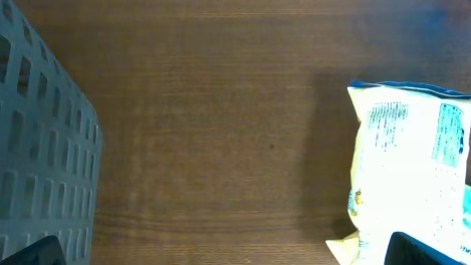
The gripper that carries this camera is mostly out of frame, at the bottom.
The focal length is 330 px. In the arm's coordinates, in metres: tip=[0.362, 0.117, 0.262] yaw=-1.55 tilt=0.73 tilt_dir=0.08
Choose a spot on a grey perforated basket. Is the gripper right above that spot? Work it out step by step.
Grey perforated basket: at (3, 131)
Spot straight below the gripper: (238, 234)
Offset right in the image ≈ -0.130 m
Offset up in the image ≈ 0.058 m
Image right, in the arm's axes = (cos(yaw), sin(yaw)) = (cos(-1.55), sin(-1.55)) = (0.021, -1.000)
Image up, in the arm's axes = (-sin(yaw), cos(yaw)) = (1.000, 0.021)
Move = offset right · image right + offset up · image up = -0.130 · (0.021, -1.000) + 0.058 · (1.000, 0.021) = (0.055, 0.131) m
Target = tip + move = (0.362, 0.117) + (0.055, 0.131) = (0.417, 0.248) m
Distance to move = √(0.055² + 0.131²) = 0.142 m
Lined up (within 0.02 m)? 0.142 ≥ 0.02, so no
